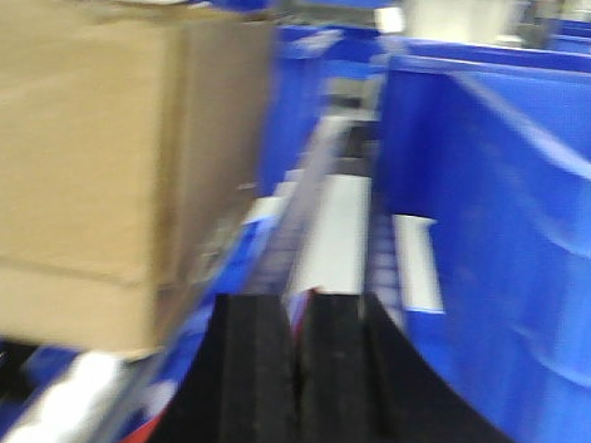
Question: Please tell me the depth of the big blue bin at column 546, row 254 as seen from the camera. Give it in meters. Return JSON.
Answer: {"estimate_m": 0.258}

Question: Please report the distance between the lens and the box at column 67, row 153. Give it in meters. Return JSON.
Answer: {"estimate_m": 0.325}

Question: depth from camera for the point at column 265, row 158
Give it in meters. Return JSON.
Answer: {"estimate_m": 0.663}

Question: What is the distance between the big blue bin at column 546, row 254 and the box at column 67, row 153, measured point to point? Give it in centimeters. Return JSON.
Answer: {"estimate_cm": 23.7}

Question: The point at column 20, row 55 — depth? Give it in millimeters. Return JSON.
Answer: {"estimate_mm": 310}

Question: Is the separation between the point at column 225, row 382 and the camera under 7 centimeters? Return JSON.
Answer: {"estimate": false}

